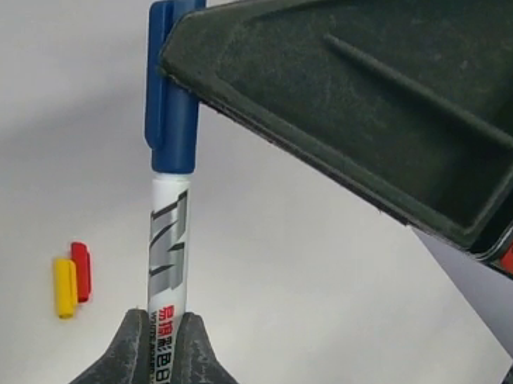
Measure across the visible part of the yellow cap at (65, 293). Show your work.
True size: about 4.1 cm
Opposite edges: (65, 259), (65, 318)
Size in pixels = 318 - 259 = 59 px
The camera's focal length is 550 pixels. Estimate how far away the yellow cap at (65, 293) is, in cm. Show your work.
Distance = focal length * true size / size in pixels = 550 * 4.1 / 59 = 38.2 cm
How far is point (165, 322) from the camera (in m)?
0.136
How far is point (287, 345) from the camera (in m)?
0.448
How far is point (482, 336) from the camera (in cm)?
59.6
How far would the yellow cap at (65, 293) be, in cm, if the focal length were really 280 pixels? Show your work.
Distance = focal length * true size / size in pixels = 280 * 4.1 / 59 = 19.5 cm
